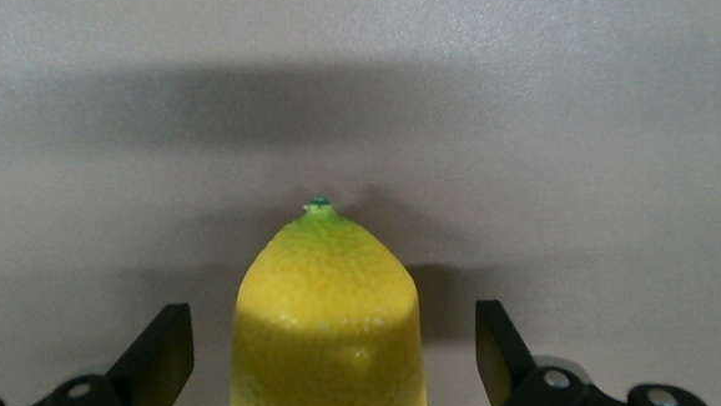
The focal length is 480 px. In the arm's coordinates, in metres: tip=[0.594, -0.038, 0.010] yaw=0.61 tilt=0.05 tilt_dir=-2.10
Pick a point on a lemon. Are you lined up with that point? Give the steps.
Lemon: at (327, 350)
Spot straight below the gripper: (335, 309)
Gap right in the image ≈ 0.002 m
Gap up in the image ≈ 0.010 m (as if seen from straight overhead; perspective puts the point's pixel below the landing spot)
Image right, in the arm's axes = (cos(yaw), sin(yaw)) = (cos(0.61), sin(0.61)) = (0.820, 0.573)
Image up, in the arm's axes = (-sin(yaw), cos(yaw)) = (-0.573, 0.820)
Move = gap right × image right + gap up × image up = 0.002 × (0.820, 0.573) + 0.010 × (-0.573, 0.820) = (-0.004, 0.009) m
Target = tip + move = (0.594, -0.038) + (-0.004, 0.009) = (0.590, -0.029) m
Length of the move = √((-0.004)² + 0.009²) = 0.010 m
Lined up (within 0.02 m)? 0.010 < 0.02, so yes
